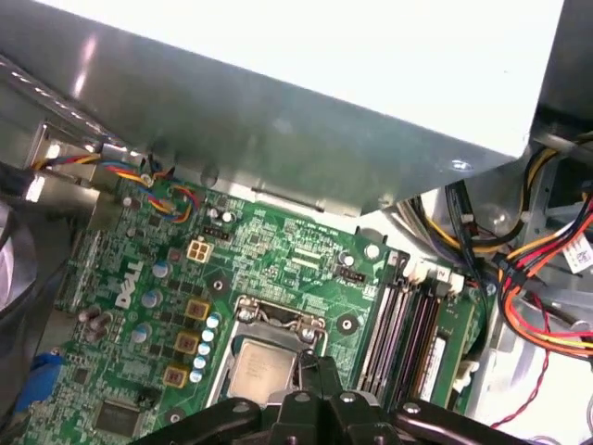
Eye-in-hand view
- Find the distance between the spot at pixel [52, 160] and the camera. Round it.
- The depth is 0.13 meters.
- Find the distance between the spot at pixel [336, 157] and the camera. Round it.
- The depth is 0.11 meters.
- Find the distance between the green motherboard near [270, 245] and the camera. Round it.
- The depth is 0.21 meters.
